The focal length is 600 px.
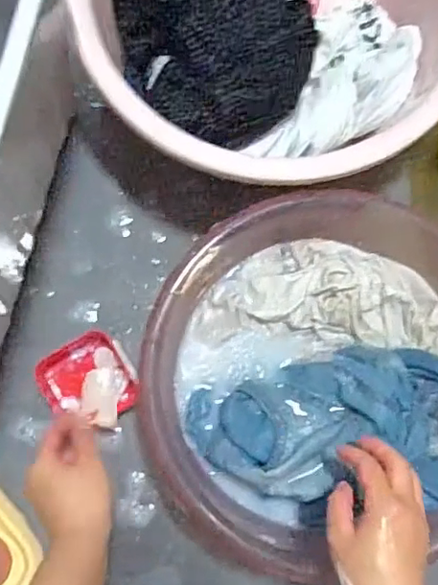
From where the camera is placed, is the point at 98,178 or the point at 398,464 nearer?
the point at 398,464

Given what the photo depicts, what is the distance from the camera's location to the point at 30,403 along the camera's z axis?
0.640 metres

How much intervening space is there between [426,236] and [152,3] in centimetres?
37.6

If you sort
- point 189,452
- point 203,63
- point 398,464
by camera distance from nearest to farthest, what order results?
point 398,464, point 189,452, point 203,63

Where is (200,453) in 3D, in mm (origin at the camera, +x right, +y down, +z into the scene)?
(-18, 157, 582)

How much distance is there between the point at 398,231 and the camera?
0.669 meters

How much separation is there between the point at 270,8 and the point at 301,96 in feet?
0.299

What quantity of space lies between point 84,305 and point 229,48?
314 millimetres

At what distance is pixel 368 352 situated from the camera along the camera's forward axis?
598mm

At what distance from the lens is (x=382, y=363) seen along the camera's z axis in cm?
59.0

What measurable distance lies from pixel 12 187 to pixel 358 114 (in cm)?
37.2

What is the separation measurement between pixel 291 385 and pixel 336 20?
0.382 meters

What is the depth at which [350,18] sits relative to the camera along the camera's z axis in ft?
2.135

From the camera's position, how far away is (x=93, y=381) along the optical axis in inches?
25.21

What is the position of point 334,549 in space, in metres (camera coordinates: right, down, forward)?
(0.086, 0.194, 0.450)

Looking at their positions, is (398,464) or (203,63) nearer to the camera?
(398,464)

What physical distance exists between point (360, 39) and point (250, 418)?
1.368 feet

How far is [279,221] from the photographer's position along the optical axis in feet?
2.173

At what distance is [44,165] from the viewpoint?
25.56 inches

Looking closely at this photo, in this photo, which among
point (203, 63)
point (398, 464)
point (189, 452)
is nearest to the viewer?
point (398, 464)

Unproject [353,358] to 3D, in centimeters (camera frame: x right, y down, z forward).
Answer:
(13.2, 6.5, 59.6)

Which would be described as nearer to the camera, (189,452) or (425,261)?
(189,452)

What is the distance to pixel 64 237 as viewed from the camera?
0.661 meters
